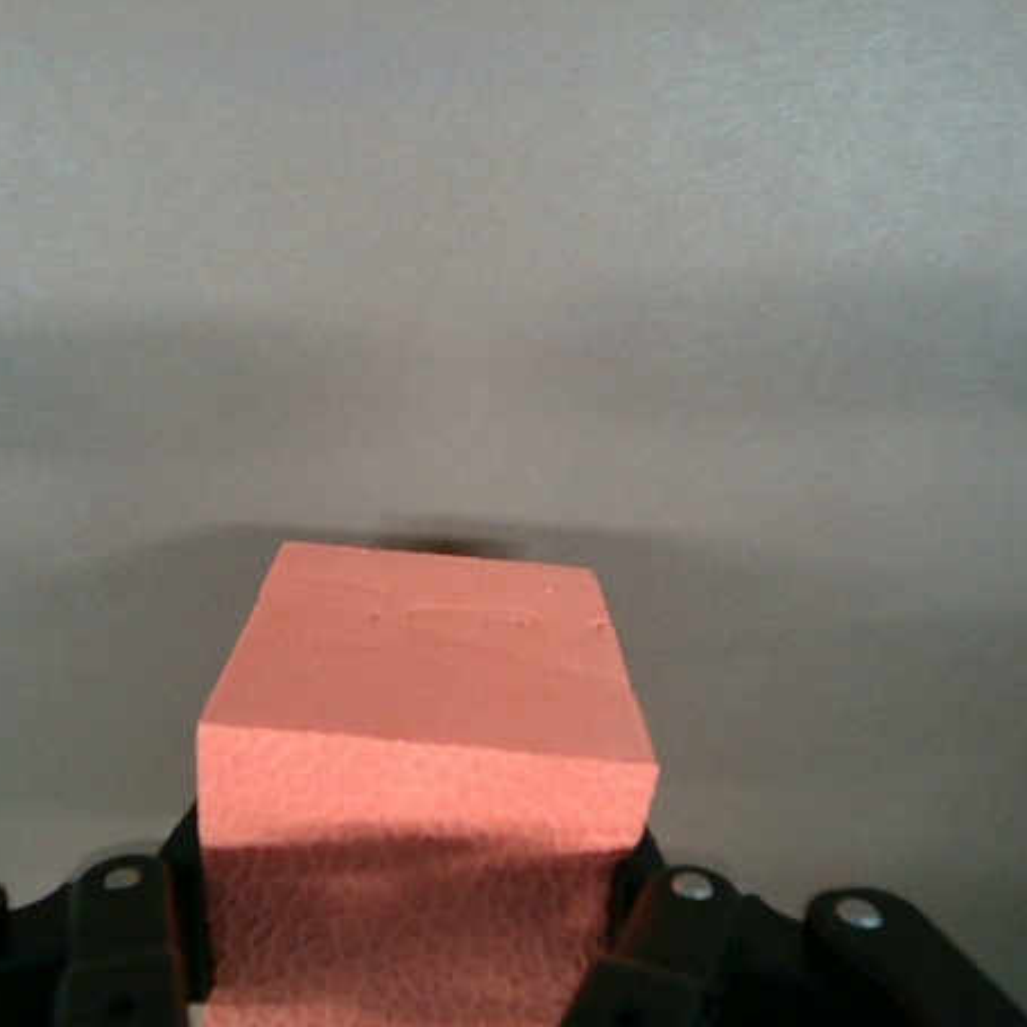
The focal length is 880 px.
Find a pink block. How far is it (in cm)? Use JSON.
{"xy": [428, 765], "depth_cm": 11.1}
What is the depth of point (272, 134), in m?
0.18
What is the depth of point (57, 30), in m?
0.17
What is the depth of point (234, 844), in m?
0.12
